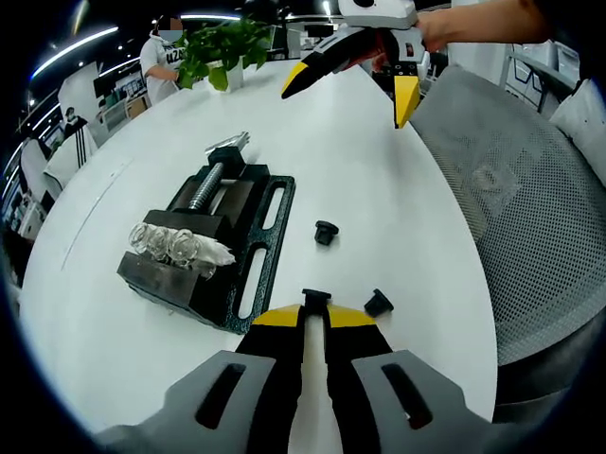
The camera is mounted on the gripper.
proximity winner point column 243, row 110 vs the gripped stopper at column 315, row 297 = The gripped stopper at column 315, row 297
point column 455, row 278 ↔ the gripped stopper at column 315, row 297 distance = 4.7 inches
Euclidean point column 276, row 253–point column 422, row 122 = 13.7 inches
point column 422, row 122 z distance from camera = 11.8 inches
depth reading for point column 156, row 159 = 11.0 inches
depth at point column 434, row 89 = 10.5 inches
